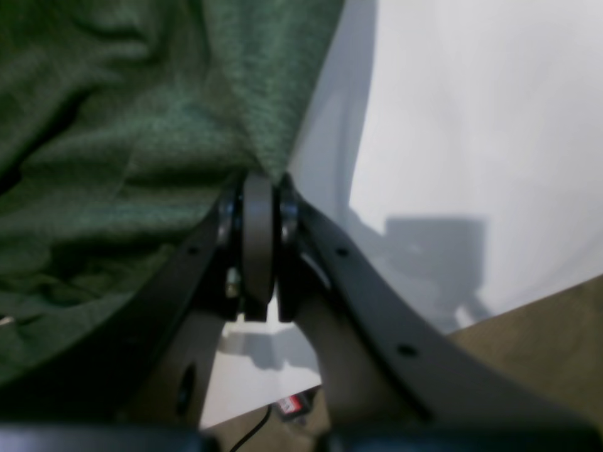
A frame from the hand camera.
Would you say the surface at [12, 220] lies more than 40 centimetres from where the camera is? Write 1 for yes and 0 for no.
0
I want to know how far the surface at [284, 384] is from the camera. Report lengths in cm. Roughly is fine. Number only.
19
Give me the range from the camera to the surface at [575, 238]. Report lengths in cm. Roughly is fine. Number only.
17
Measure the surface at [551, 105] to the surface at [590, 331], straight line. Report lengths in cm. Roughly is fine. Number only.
98
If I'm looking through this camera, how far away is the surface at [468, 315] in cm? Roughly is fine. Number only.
18
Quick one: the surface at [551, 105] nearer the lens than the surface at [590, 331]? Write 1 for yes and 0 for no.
1
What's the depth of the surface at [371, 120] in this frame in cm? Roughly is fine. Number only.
16
